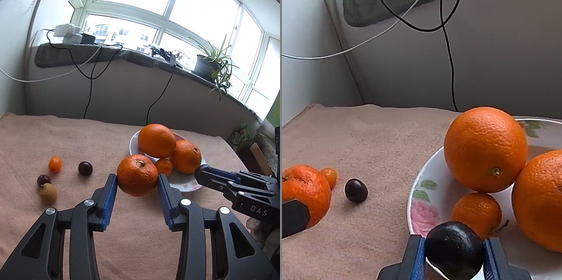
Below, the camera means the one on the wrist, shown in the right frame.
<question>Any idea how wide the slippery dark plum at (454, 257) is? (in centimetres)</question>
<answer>2.7cm</answer>
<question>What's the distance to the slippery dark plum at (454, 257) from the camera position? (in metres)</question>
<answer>0.108m</answer>
